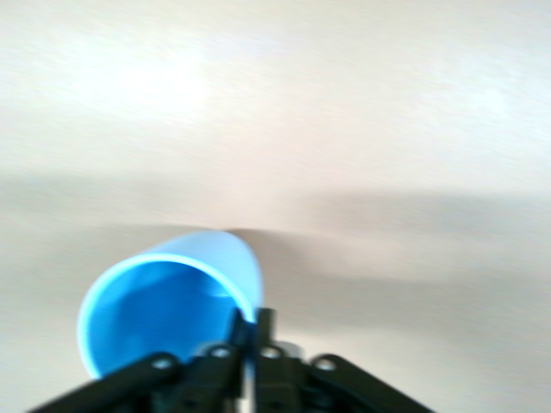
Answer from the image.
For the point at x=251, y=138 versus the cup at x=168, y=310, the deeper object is the point at x=251, y=138.
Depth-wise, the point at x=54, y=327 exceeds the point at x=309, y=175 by four centimetres.
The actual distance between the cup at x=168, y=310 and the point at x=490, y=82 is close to twenty-six centimetres.
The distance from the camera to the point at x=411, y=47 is twenty-two centimetres.
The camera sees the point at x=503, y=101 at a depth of twenty-two centimetres.
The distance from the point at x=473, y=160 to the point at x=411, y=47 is nine centimetres.
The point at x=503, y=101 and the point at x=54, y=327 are thirty-nine centimetres apart.
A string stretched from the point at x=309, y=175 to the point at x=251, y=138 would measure five centimetres.
